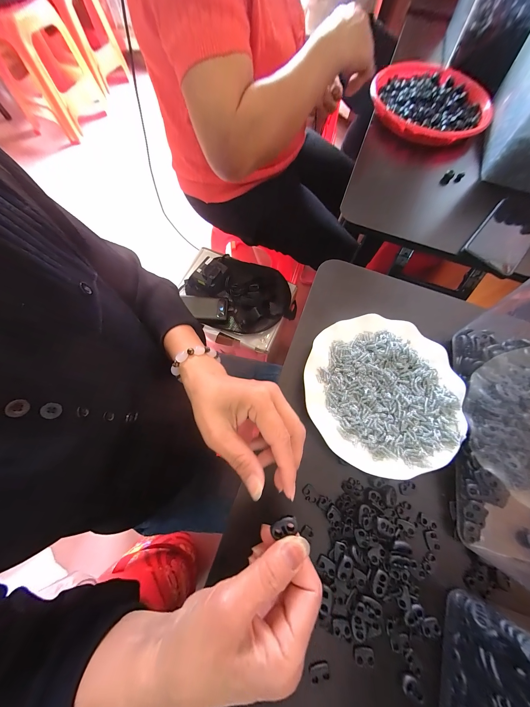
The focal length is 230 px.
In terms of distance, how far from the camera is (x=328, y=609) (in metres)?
0.211

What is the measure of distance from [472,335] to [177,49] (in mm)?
570

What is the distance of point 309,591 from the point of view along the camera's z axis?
6.31 inches

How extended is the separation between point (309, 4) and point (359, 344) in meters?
1.619

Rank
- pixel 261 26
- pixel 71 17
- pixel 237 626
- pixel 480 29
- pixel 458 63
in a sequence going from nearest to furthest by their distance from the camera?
pixel 237 626 < pixel 261 26 < pixel 480 29 < pixel 458 63 < pixel 71 17

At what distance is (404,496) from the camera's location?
0.839ft

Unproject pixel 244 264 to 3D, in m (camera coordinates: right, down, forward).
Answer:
(-0.059, -0.262, 0.676)

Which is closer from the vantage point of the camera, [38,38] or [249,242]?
[249,242]

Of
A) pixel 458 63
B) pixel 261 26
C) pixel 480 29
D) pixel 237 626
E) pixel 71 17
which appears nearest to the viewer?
pixel 237 626

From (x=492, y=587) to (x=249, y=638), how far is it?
0.836ft

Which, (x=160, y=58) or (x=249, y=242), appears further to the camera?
(x=249, y=242)

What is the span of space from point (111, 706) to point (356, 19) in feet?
2.725

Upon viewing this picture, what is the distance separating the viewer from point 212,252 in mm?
710

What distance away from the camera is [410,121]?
44.9 cm

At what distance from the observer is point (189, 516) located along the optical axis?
378 mm

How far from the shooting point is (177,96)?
0.428 meters

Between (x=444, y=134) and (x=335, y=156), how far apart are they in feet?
1.238

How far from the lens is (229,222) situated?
659 millimetres

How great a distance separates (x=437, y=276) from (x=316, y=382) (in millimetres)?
466

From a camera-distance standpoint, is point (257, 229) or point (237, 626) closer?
point (237, 626)

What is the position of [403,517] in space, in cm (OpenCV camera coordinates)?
(14.8, 17.5, 24.7)

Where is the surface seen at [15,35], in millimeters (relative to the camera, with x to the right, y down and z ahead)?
(-1315, -1674, 1212)

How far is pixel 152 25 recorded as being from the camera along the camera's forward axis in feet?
1.157
